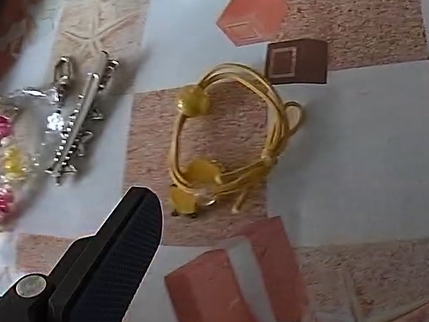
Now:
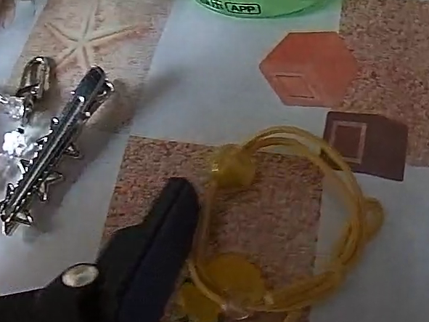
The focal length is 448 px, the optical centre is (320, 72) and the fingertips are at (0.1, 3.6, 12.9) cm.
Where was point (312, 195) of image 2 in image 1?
[260, 106]
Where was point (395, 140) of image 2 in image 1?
[319, 54]
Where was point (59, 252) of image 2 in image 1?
[97, 188]
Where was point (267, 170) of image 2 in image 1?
[228, 94]
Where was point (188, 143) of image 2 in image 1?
[173, 88]
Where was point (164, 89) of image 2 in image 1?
[152, 55]
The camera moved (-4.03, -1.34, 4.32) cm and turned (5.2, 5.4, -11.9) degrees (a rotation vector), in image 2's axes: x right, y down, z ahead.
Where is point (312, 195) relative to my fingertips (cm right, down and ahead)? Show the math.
In image 1: (260, 106)
Lens distortion: small
With the camera's turn undone = (260, 106) rotated by (-5.2, -5.4, 11.9) degrees = (206, 130)
Parallax in x = 206 - 312 = -106 px
Pixels from centre = 206 - 320 = -114 px
Depth = (focal length × move right - pixels from centre × move ahead) / parallax = (448 × (-4.03) - (-114) × 4.32) / (-106) = (-1805.44 - (-492.48)) / (-106) = -1312.96 / (-106) = 12.4 cm
Right of the camera = (x - centre x) × depth / focal length = (312 - 320) × 12.4 / 448 = -0.2 cm
Down from the camera = (y - centre y) × depth / focal length = (195 - 72) × 12.4 / 448 = 3.4 cm
Offset = (right, down, depth) - fingertips = (-0.2, 3.4, 12.4) - (0.1, 3.6, 12.9) = (-0.3, -0.2, -0.5) cm
Between the fingers? yes
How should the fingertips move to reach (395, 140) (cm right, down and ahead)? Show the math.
In image 1: (319, 54)
Lens distortion: small
With the camera's turn undone = (319, 54) rotated by (-5.2, -5.4, 11.9) degrees = (276, 90)
Parallax in x = 276 - 395 = -119 px
Pixels from centre = 276 - 320 = -44 px
Depth = (focal length × move right - pixels from centre × move ahead) / parallax = (448 × (-4.03) - (-44) × 4.32) / (-119) = (-1805.44 - (-190.08)) / (-119) = -1615.36 / (-119) = 13.6 cm
Right of the camera = (x - centre x) × depth / focal length = (395 - 320) × 13.6 / 448 = 2.3 cm
Down from the camera = (y - centre y) × depth / focal length = (140 - 72) × 13.6 / 448 = 2.1 cm
Offset = (right, down, depth) - fingertips = (2.3, 2.1, 13.6) - (0.1, 3.6, 12.9) = (2.2, -1.5, 0.7) cm
Between the fingers? maybe
